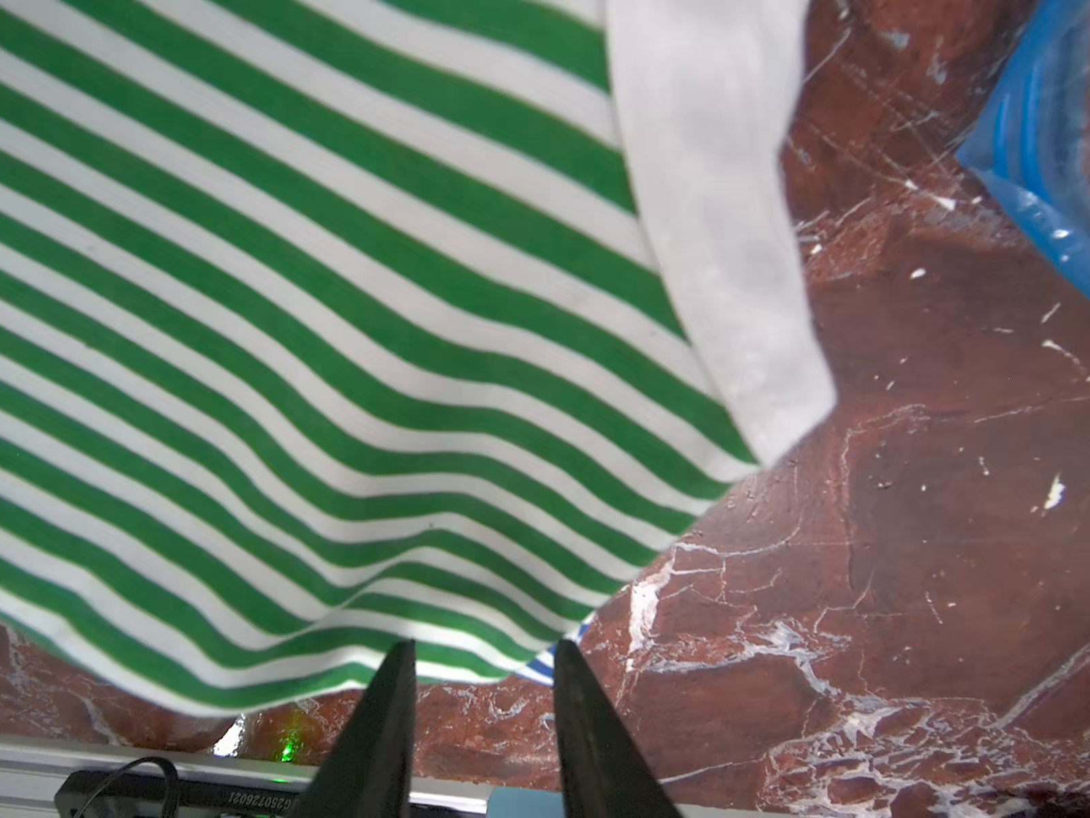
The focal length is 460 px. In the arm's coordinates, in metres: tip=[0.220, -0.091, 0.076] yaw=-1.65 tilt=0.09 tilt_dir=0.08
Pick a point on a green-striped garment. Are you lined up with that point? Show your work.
Green-striped garment: at (119, 353)
Where the gripper would land: (485, 481)
Offset right in the picture ≈ -0.073 m
Offset up in the picture ≈ 0.057 m
Picture right, in the arm's axes = (cos(yaw), sin(yaw)) = (cos(-1.65), sin(-1.65)) = (-0.079, -0.997)
Picture up, in the arm's axes = (-sin(yaw), cos(yaw)) = (0.997, -0.079)
Move = offset right × picture right + offset up × picture up = -0.073 × (-0.079, -0.997) + 0.057 × (0.997, -0.079) = (0.063, 0.068) m
Goal = tip + move = (0.220, -0.091) + (0.063, 0.068) = (0.283, -0.023) m
Length of the move = √(0.063² + 0.068²) = 0.093 m
Lined up (within 0.02 m)? 0.093 ≥ 0.02, so no
